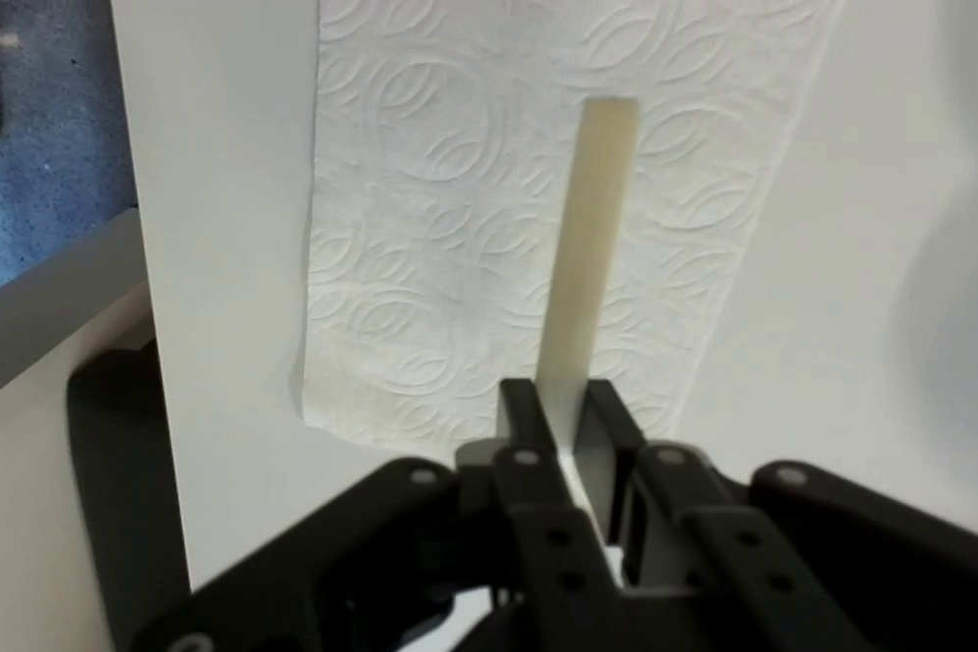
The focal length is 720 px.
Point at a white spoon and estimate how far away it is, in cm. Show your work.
Position in the image: (590, 255)
Opposite edges: (553, 268), (608, 278)
Apparent size = sqrt((608 - 553)^2 + (278 - 268)^2) = 56 px
Actual size ≈ 1.2 cm
Distance = focal length * actual size / apparent size = 720 * 1.2 / 56 = 15.4 cm
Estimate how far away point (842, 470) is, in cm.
32.7
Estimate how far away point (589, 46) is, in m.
0.256
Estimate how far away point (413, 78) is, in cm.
27.6
